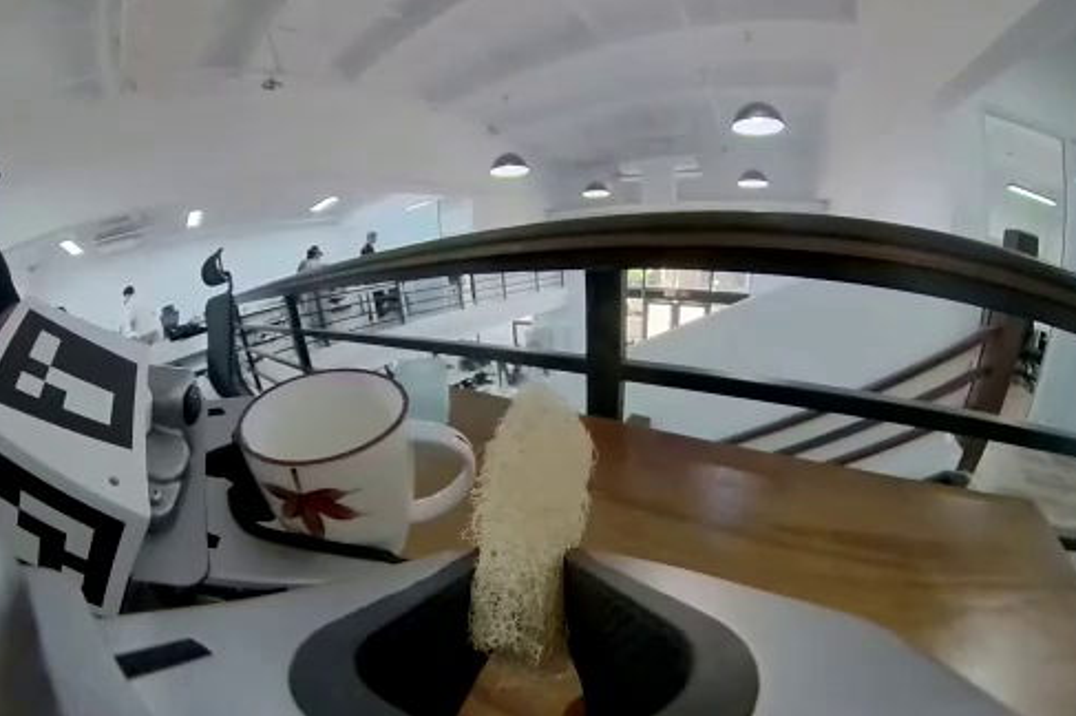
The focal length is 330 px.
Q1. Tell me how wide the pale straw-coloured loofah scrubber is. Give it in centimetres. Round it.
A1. My estimate is 3 centimetres.

